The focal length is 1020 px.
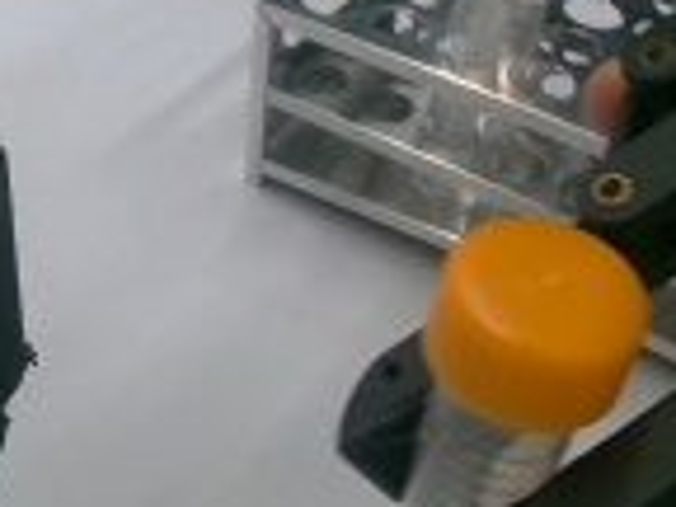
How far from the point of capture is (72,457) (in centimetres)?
27.0

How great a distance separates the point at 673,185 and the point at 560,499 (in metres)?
0.04

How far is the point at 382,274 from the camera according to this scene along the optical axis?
1.090ft

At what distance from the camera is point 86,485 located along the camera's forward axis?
0.27 metres

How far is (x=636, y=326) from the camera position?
0.337 feet

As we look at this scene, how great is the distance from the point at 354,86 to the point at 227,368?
9.8 cm

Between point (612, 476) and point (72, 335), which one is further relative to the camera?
point (72, 335)

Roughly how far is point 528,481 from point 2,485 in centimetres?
18.5

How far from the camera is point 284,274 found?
32.7 cm

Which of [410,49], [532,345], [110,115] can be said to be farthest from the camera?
[110,115]

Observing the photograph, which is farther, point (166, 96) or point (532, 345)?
point (166, 96)

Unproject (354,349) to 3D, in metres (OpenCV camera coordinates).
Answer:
(0.004, 0.028, 0.308)

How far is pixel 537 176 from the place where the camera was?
0.31 m

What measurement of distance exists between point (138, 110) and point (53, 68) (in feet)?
0.14

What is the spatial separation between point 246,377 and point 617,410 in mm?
107

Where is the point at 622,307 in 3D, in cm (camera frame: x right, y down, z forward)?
(2.8, 0.5, 10.3)

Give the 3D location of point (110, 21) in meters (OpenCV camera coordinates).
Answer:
(-0.096, -0.098, 0.422)

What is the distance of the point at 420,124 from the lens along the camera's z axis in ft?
1.05

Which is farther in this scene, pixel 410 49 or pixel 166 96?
pixel 166 96

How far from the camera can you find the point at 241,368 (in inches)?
11.74

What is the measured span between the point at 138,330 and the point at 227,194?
0.07 metres

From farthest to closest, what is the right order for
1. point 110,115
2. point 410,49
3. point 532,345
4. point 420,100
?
point 110,115 > point 420,100 > point 410,49 > point 532,345

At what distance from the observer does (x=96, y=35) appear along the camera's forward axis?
0.41 meters
